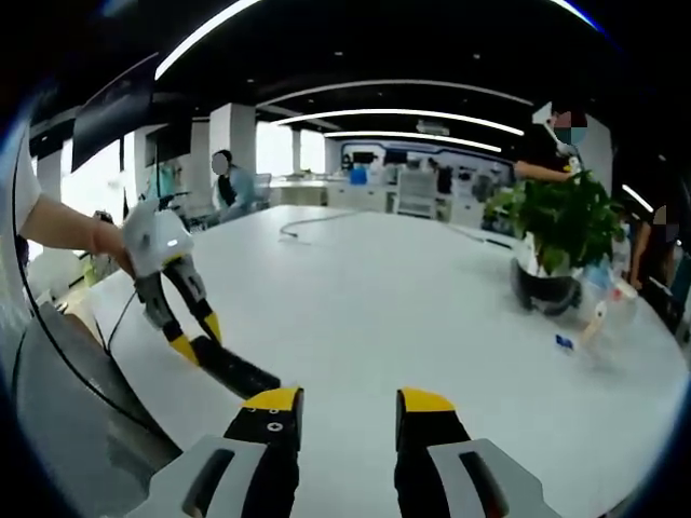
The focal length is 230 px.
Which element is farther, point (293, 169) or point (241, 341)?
point (293, 169)

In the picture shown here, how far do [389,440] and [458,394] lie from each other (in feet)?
0.329

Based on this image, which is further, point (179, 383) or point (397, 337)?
point (397, 337)

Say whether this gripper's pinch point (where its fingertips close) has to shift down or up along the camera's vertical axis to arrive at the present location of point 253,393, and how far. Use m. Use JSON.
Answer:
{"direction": "down", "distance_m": 0.064}

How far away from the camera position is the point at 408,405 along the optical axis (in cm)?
8.9

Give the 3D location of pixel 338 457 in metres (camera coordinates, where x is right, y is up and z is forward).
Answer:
(-0.007, -0.159, 0.159)

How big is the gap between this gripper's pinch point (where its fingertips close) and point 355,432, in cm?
10.8

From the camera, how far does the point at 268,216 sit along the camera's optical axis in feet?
3.331

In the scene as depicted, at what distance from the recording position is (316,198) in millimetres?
3618

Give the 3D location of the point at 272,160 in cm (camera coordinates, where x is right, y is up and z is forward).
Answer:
(-170.2, 272.9, 456.7)

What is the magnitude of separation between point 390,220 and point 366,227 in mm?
181

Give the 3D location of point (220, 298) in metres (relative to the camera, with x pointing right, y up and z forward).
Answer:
(-0.236, -0.037, 0.383)

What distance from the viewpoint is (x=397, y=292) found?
0.422 m

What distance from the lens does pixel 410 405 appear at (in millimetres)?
89

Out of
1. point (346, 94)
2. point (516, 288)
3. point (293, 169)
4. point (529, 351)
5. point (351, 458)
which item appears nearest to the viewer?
point (351, 458)

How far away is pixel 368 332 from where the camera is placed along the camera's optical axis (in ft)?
1.052

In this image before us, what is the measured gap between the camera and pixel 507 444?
0.145m

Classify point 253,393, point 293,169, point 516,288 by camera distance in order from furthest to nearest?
point 293,169 → point 516,288 → point 253,393

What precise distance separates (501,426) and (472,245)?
678mm

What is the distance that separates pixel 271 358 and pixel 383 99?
15.586 feet

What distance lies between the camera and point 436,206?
240.4cm

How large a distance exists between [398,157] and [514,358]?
218.27 inches

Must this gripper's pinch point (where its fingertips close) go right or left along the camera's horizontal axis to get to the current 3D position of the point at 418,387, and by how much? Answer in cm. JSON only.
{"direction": "right", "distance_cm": 7.0}

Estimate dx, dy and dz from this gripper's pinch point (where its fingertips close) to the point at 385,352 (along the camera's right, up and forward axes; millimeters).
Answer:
(40, -40, 157)

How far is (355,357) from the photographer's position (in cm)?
27.6

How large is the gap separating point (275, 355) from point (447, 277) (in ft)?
1.290

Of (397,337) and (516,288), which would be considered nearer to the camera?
(397,337)
